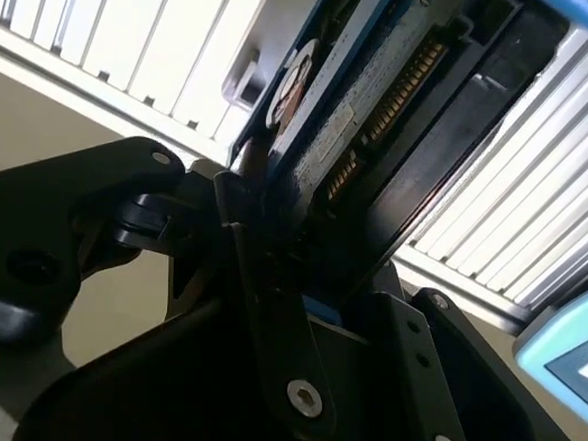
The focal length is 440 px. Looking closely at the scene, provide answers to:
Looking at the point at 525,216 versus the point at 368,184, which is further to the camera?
the point at 525,216

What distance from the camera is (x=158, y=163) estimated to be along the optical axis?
10.0 centimetres

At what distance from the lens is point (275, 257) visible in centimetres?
9.2

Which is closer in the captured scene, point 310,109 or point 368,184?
point 368,184

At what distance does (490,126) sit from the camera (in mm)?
89

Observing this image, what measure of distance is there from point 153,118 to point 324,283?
0.306 metres

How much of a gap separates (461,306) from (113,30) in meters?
0.428

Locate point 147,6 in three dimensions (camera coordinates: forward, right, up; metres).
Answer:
(0.324, -0.111, 0.162)

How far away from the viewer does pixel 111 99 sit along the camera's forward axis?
1.184 ft

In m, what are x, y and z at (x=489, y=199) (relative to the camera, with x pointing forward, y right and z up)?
(0.418, 0.182, 0.020)

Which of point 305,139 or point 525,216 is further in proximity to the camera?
point 525,216

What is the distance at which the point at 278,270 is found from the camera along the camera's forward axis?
0.089m

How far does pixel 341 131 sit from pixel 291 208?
0.024m

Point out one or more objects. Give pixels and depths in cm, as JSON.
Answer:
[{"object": "disk", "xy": [370, 104], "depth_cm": 10.3}]

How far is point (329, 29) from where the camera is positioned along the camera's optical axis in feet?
0.510

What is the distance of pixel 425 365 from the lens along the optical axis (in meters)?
0.086

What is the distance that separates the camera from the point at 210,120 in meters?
0.372

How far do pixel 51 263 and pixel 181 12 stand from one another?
1.025 feet
